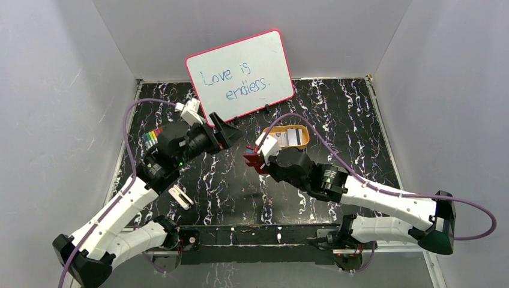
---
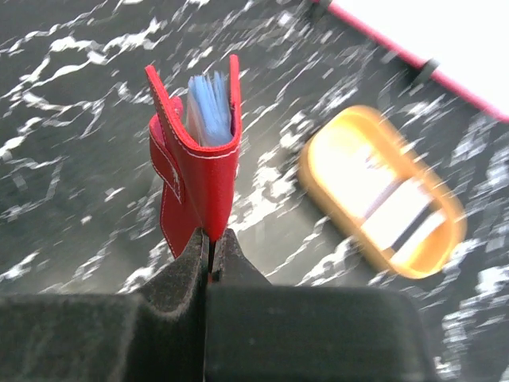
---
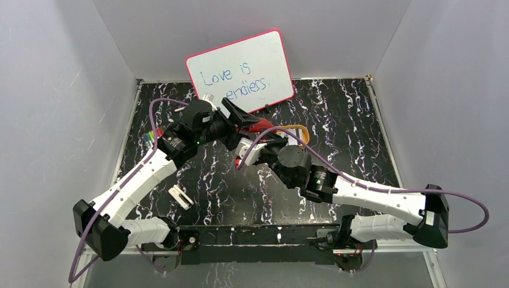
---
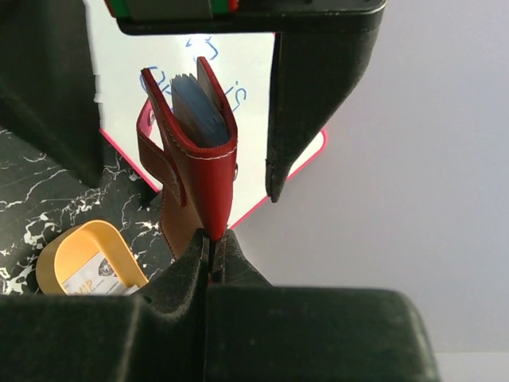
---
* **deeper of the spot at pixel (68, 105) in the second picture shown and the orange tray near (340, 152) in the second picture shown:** The orange tray near (340, 152) in the second picture shown
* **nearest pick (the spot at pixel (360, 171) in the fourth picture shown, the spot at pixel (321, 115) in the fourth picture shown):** The spot at pixel (321, 115) in the fourth picture shown
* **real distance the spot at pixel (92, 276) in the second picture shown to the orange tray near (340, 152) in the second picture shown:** 29cm
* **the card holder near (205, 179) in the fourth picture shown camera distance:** 11cm
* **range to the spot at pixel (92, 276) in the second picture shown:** 31cm
